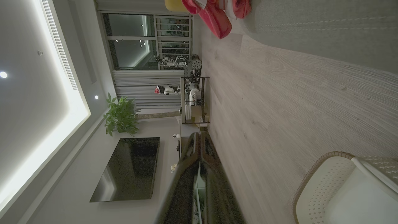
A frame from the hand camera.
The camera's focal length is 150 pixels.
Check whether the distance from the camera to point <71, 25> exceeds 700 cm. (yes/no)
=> no
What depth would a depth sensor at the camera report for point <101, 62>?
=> That's 375 cm.
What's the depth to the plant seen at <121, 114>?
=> It's 364 cm away.
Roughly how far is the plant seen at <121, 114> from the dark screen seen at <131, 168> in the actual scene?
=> Around 161 cm, point to point.
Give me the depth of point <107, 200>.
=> Depth: 205 cm.
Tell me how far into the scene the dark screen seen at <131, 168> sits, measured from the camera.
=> Somewhere near 246 cm.
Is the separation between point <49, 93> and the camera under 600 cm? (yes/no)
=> yes
